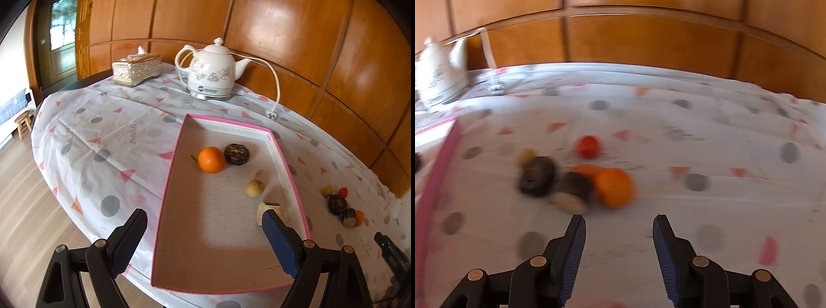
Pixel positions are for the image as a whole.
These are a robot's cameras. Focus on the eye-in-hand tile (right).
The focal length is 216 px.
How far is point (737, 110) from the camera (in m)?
0.320
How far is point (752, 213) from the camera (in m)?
0.199
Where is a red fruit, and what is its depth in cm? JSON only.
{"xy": [587, 146], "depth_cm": 25.4}
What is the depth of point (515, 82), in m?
0.451
